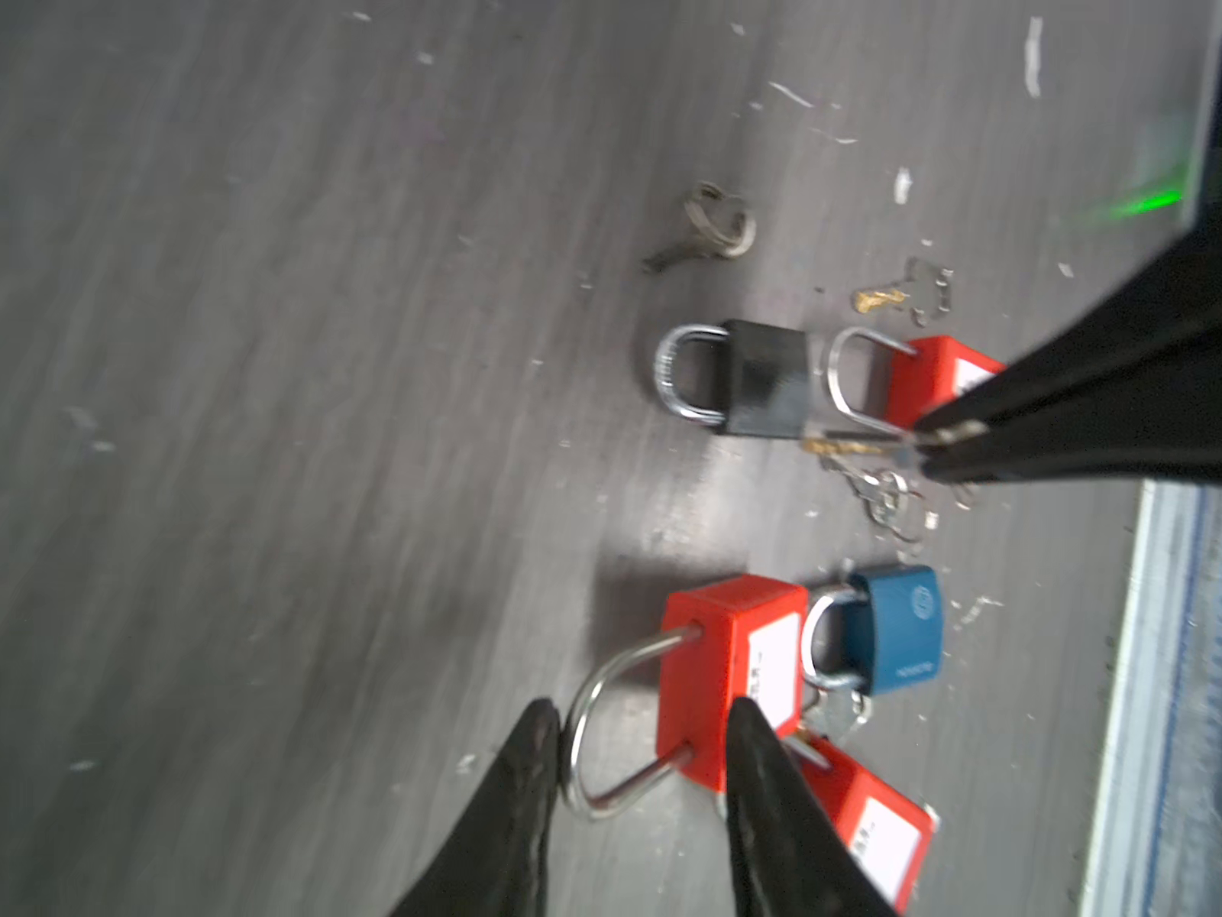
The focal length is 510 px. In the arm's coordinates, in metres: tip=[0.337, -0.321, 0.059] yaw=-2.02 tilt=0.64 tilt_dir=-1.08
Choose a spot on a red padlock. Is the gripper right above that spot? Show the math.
Red padlock: pixel (724, 644)
Where the gripper would land: (564, 649)
Error right in the image: about 0.027 m
Error up in the image: about 0.009 m
Image right, in the arm's axes = (cos(yaw), sin(yaw)) = (cos(-2.02), sin(-2.02)) = (-0.434, -0.901)
Image up, in the arm's axes = (-sin(yaw), cos(yaw)) = (0.901, -0.434)
Move = error right * image right + error up * image up = 0.027 * (-0.434, -0.901) + 0.009 * (0.901, -0.434) = (-0.004, -0.028) m
Target = tip + move = (0.337, -0.321) + (-0.004, -0.028) = (0.333, -0.349) m
Length of the move = sqrt((-0.004)^2 + (-0.028)^2) = 0.028 m
Lined up (within 0.02 m)? 0.028 >= 0.02, so no
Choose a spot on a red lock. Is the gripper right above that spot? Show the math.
Red lock: pixel (938, 367)
Where the gripper would land: (564, 649)
Error right in the image: about 0.125 m
Error up in the image: about 0.076 m
Image right, in the arm's axes = (cos(yaw), sin(yaw)) = (cos(-2.02), sin(-2.02)) = (-0.434, -0.901)
Image up, in the arm's axes = (-sin(yaw), cos(yaw)) = (0.901, -0.434)
Move = error right * image right + error up * image up = 0.125 * (-0.434, -0.901) + 0.076 * (0.901, -0.434) = (0.014, -0.146) m
Target = tip + move = (0.337, -0.321) + (0.014, -0.146) = (0.351, -0.467) m
Length of the move = sqrt(0.014^2 + (-0.146)^2) = 0.147 m
Lined up (within 0.02 m)? 0.147 >= 0.02, so no
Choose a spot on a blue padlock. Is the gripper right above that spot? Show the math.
Blue padlock: pixel (887, 603)
Where the gripper would land: (564, 649)
Error right in the image: about 0.108 m
Error up in the image: about 0.002 m
Image right, in the arm's axes = (cos(yaw), sin(yaw)) = (cos(-2.02), sin(-2.02)) = (-0.434, -0.901)
Image up, in the arm's axes = (-sin(yaw), cos(yaw)) = (0.901, -0.434)
Move = error right * image right + error up * image up = 0.108 * (-0.434, -0.901) + 0.002 * (0.901, -0.434) = (-0.045, -0.098) m
Target = tip + move = (0.337, -0.321) + (-0.045, -0.098) = (0.292, -0.419) m
Length of the move = sqrt((-0.045)^2 + (-0.098)^2) = 0.108 m
Lined up (within 0.02 m)? 0.108 >= 0.02, so no
